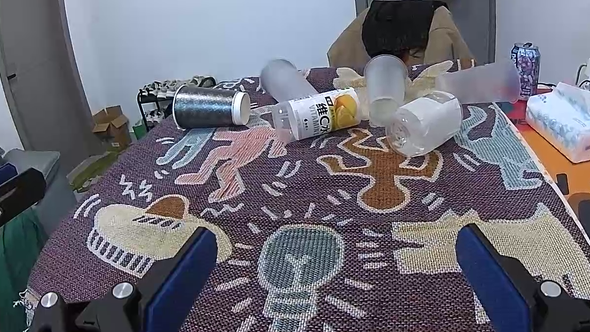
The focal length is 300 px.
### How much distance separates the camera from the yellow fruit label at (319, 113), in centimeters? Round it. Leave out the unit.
44

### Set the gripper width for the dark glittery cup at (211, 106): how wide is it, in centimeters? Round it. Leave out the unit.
7

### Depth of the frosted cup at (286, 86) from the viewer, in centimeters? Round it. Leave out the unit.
57

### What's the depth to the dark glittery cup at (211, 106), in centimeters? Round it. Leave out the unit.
51

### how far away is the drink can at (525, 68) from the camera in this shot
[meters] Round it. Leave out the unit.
0.50

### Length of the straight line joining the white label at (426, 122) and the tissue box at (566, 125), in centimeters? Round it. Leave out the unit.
22

